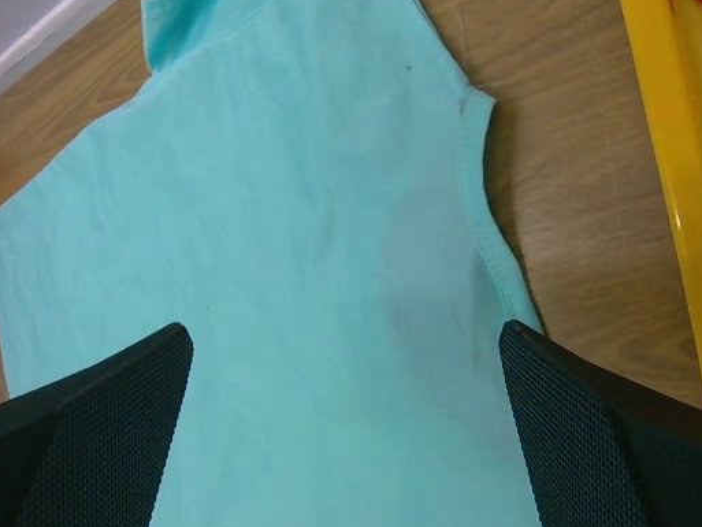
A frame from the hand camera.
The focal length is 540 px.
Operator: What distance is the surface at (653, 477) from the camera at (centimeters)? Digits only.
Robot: 7.0
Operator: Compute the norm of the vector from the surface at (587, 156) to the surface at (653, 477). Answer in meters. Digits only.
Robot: 0.179
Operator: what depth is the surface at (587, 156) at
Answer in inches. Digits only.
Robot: 8.8
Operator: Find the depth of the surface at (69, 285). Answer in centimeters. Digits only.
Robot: 48.7
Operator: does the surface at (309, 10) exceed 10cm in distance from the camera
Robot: yep
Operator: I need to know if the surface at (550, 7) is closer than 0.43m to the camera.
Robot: yep
